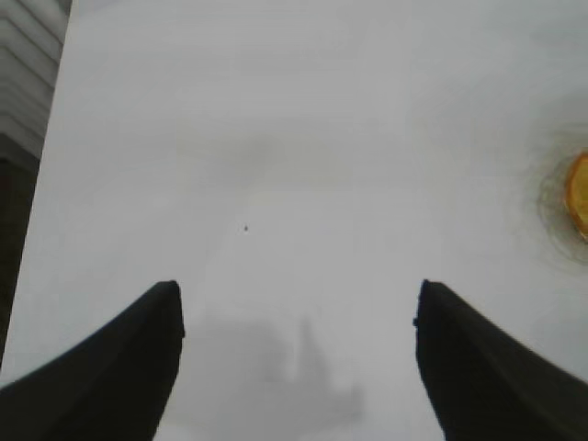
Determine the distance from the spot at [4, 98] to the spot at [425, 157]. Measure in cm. 49.6 centimeters
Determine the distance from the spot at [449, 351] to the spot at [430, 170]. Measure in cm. 35.4 centimeters
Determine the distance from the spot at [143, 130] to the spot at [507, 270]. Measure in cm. 36.3 centimeters
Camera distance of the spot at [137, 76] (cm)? 49.5 centimeters
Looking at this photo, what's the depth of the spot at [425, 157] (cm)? 44.4 centimeters
